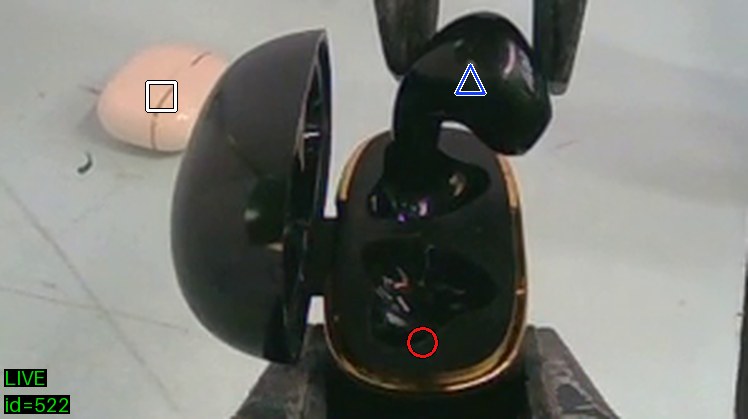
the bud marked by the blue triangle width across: 1.7 cm
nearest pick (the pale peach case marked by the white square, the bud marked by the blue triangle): the bud
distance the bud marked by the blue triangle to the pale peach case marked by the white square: 30.6 cm
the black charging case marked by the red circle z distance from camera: 11.6 cm
